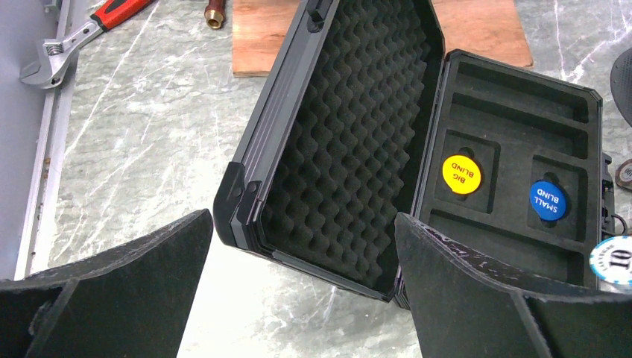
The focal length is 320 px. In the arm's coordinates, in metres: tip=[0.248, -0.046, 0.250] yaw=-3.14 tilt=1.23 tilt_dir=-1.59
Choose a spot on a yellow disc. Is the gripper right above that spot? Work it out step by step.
Yellow disc: pixel (461, 174)
Where the gripper would land: (296, 245)
Gap right in the picture ≈ 0.197 m
Gap up in the picture ≈ 0.106 m
Picture right, in the arm's axes = (cos(yaw), sin(yaw)) = (cos(-3.14), sin(-3.14)) = (-1.000, -0.002)
Picture up, in the arm's axes = (-sin(yaw), cos(yaw)) = (0.002, -1.000)
Move = gap right × picture right + gap up × picture up = 0.197 × (-1.000, -0.002) + 0.106 × (0.002, -1.000) = (-0.197, -0.106) m
Target = tip + move = (0.248, -0.046) + (-0.197, -0.106) = (0.051, -0.152) m
Length of the move = √((-0.197)² + (-0.106)²) = 0.224 m
Lined up (within 0.02 m)? 0.224 ≥ 0.02, so no
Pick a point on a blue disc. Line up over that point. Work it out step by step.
Blue disc: pixel (548, 200)
Where the gripper would land: (296, 245)
Gap right in the picture ≈ 0.300 m
Gap up in the picture ≈ 0.078 m
Picture right, in the arm's axes = (cos(yaw), sin(yaw)) = (cos(-3.14), sin(-3.14)) = (-1.000, -0.002)
Picture up, in the arm's axes = (-sin(yaw), cos(yaw)) = (0.002, -1.000)
Move = gap right × picture right + gap up × picture up = 0.300 × (-1.000, -0.002) + 0.078 × (0.002, -1.000) = (-0.300, -0.079) m
Target = tip + move = (0.248, -0.046) + (-0.300, -0.079) = (-0.052, -0.125) m
Length of the move = √((-0.300)² + (-0.079)²) = 0.310 m
Lined up before moving (within 0.02 m)? 0.310 ≥ 0.02, so no
